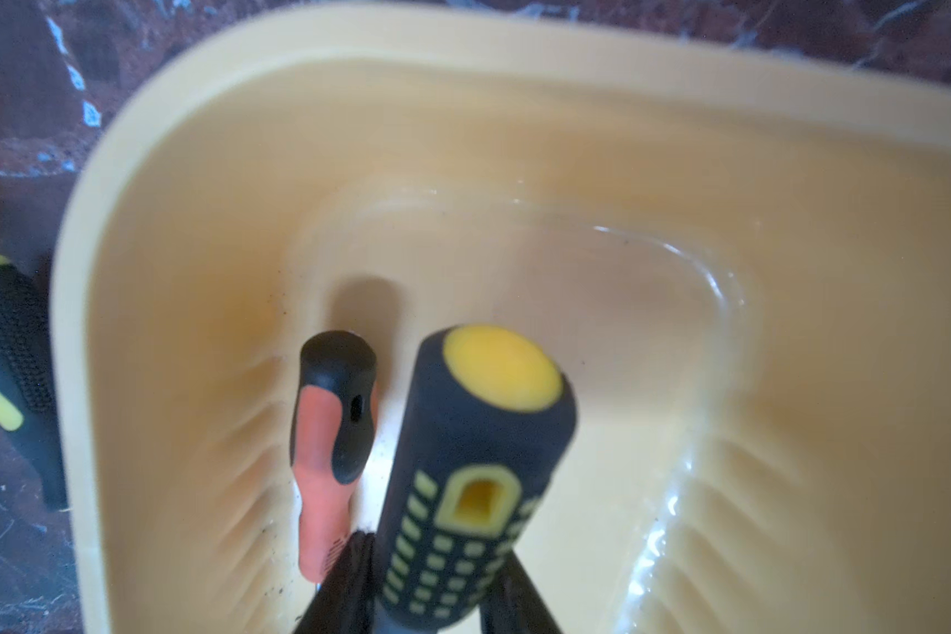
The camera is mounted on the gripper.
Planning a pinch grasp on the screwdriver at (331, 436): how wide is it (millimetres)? 22 mm
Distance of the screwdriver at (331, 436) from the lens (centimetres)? 10.3 cm
